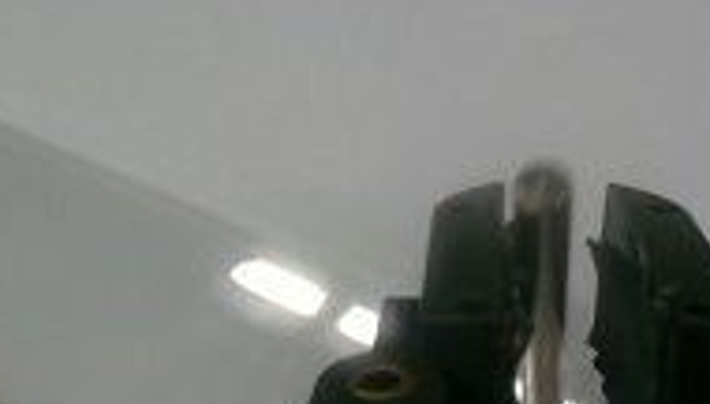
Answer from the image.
From where the picture was taken, the spot at (x=693, y=151) is about 0.169 m away.
The spot at (x=487, y=338) lies at roughly 0.074 m from the camera.
Of the two, the spot at (x=427, y=372) and the spot at (x=562, y=151), the one nearest the camera is the spot at (x=427, y=372).
The spot at (x=338, y=140) sits 0.192 m from the camera.
In this image, the depth of the spot at (x=704, y=106) is roughly 0.176 m.
The photo places the spot at (x=450, y=360) at a depth of 0.075 m.
